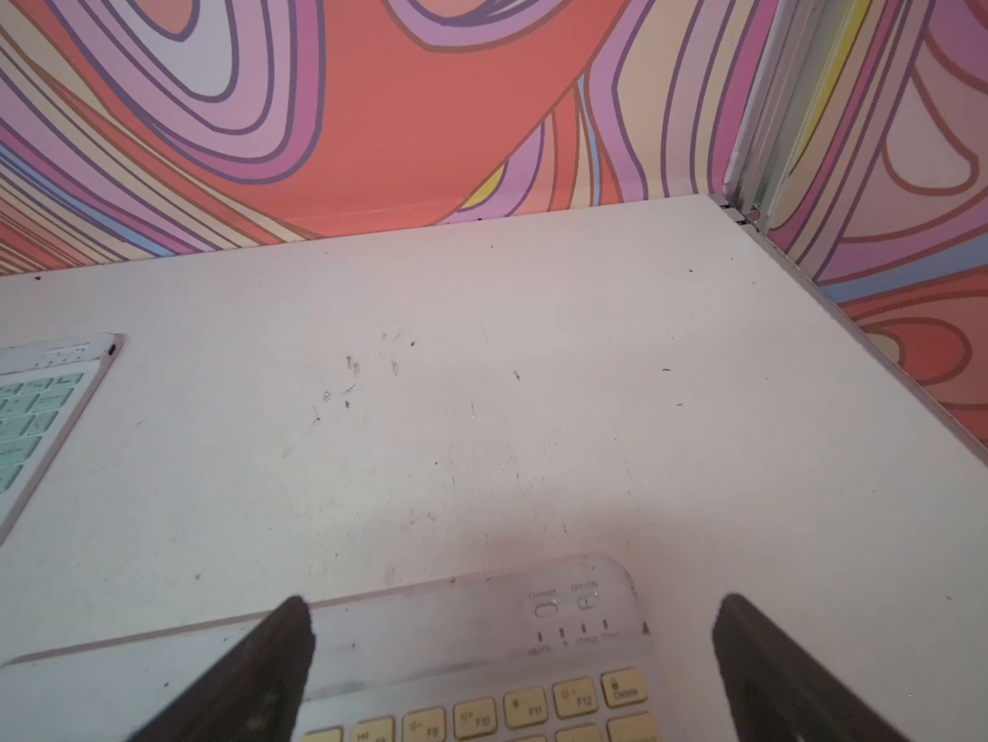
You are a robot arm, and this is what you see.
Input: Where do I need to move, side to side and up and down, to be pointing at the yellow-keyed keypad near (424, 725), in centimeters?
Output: 2.9 to the left / 6.8 down
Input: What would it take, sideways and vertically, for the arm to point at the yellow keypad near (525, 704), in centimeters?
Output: 0.4 to the right / 6.6 down
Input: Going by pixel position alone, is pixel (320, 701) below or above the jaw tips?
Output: below
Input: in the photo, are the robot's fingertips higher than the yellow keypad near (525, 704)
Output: yes
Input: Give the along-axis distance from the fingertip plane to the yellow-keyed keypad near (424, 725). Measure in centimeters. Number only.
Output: 1.4
